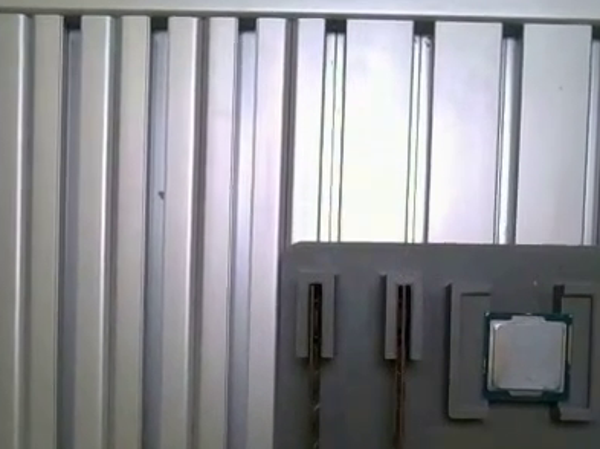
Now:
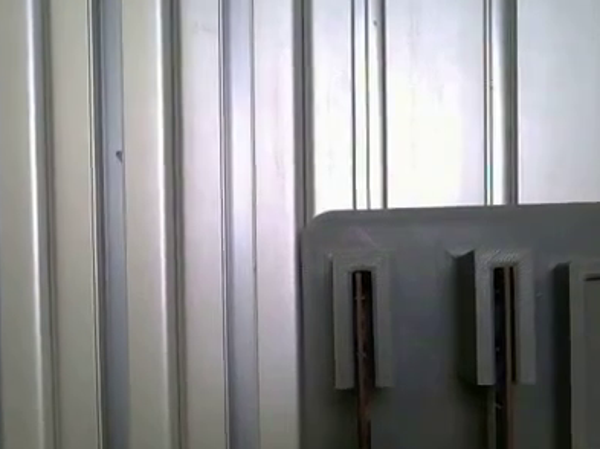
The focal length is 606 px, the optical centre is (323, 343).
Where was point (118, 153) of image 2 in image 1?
[161, 193]
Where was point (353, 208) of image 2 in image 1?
[316, 240]
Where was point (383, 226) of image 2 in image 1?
[333, 254]
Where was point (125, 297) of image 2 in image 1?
[161, 292]
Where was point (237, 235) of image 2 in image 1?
[239, 258]
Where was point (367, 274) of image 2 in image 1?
[318, 286]
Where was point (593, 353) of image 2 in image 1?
[465, 343]
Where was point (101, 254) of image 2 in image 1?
[146, 263]
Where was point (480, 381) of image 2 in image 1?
[386, 355]
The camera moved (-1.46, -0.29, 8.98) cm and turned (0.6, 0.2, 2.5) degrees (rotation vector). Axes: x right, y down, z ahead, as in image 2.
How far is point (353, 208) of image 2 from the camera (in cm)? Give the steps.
In image 1: (316, 240)
Lens distortion: small
Without the rotation = (316, 240) rotated by (-0.6, -0.2, -2.5) degrees = (310, 247)
Disparity in x = 310 - 353 = -43 px
Pixels from centre = 310 - 323 = -13 px
Depth = (focal length * move right - pixels from centre * move ahead) / disparity = (606 * (-1.46) - (-13) * 8.98) / (-43) = (-884.76 - (-116.74)) / (-43) = -768.02 / (-43) = 17.9 cm
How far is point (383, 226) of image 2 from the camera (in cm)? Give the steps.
In image 1: (333, 254)
Lens distortion: small
Without the rotation = (333, 254) rotated by (-0.6, -0.2, -2.5) degrees = (327, 260)
Disparity in x = 327 - 383 = -56 px
Pixels from centre = 327 - 323 = 4 px
Depth = (focal length * move right - pixels from centre * move ahead) / disparity = (606 * (-1.46) - 4 * 8.98) / (-56) = (-884.76 - 35.92) / (-56) = -920.68 / (-56) = 16.4 cm
